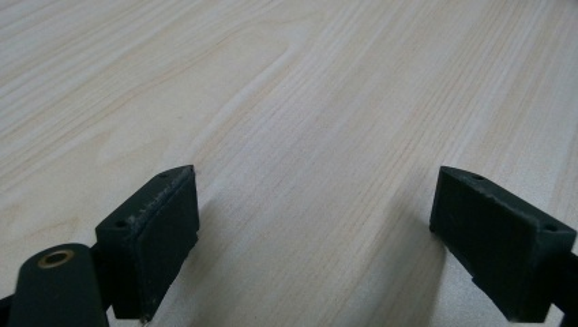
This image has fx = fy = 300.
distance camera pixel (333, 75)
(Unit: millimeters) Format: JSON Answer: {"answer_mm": 137}
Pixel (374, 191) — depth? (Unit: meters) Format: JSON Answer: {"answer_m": 0.110}
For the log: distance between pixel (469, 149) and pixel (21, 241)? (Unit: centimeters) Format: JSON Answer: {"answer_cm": 17.0}
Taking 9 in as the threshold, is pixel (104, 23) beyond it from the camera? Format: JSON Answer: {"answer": false}
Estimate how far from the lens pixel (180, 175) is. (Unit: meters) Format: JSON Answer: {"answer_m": 0.082}
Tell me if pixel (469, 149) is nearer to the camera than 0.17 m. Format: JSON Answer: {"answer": true}
